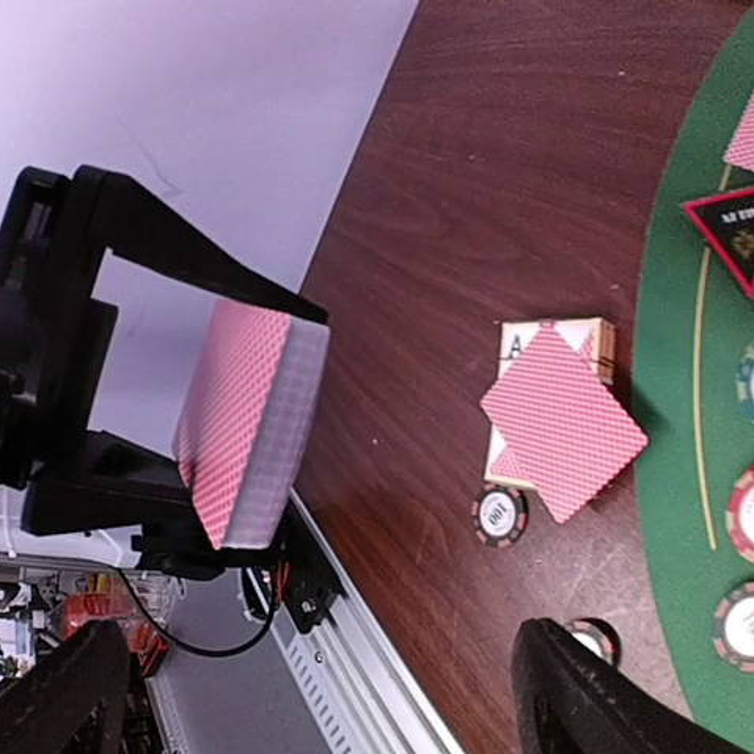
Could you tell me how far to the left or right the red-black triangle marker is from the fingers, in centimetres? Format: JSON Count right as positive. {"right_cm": 19.5}
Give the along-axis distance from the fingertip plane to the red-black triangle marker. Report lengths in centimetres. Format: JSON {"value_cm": 13.3}
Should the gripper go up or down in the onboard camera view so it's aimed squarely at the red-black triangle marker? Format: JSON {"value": "up"}
